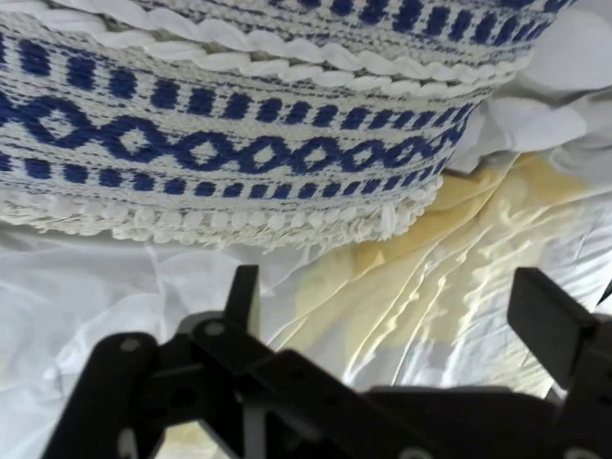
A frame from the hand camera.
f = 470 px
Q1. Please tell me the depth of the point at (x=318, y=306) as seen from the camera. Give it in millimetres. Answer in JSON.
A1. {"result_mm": 637}

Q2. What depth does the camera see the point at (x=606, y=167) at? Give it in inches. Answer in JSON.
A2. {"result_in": 23.8}

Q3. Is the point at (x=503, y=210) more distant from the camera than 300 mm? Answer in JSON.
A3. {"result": true}

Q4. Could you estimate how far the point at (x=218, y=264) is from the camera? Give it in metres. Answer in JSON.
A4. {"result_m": 0.548}

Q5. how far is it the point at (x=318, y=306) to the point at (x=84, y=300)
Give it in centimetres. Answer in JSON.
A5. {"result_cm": 29.2}

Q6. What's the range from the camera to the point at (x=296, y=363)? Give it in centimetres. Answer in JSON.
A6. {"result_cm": 9.4}

